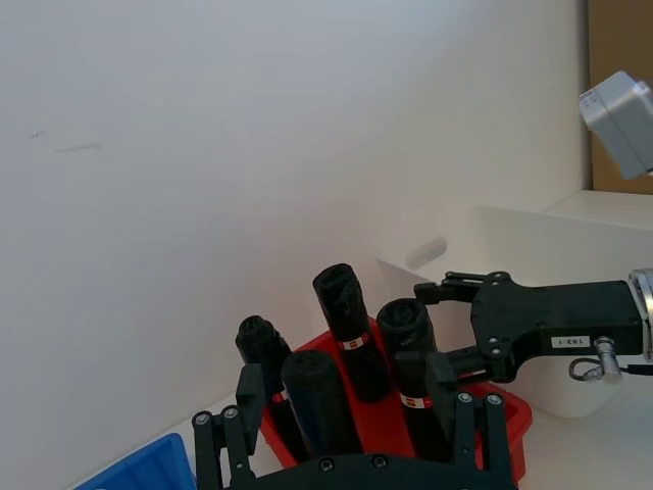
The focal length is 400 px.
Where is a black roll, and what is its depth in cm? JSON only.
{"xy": [337, 286], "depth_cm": 39.0}
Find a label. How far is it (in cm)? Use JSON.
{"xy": [582, 341], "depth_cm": 24.0}
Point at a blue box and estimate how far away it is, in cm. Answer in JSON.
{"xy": [157, 467], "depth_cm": 38.3}
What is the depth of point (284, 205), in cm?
52.6
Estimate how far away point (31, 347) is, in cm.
41.7
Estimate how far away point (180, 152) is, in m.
0.454
